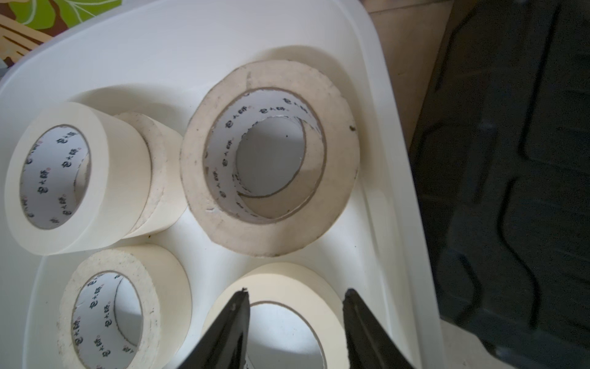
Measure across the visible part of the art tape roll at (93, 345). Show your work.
Real span ~ 12.1 cm
Edge pixels: (60, 306), (191, 306)
Span in pixels = 191 - 60 = 131 px
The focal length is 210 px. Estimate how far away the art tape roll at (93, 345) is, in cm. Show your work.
Distance from the camera = focal length * real span / span in pixels = 210 * 12.1 / 131 = 19.4 cm
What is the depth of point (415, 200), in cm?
9.1
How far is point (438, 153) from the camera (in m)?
0.11
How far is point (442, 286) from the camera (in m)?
0.10
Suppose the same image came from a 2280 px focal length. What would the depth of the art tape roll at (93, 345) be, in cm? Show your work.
Distance from the camera = focal length * real span / span in pixels = 2280 * 12.1 / 131 = 210.6 cm
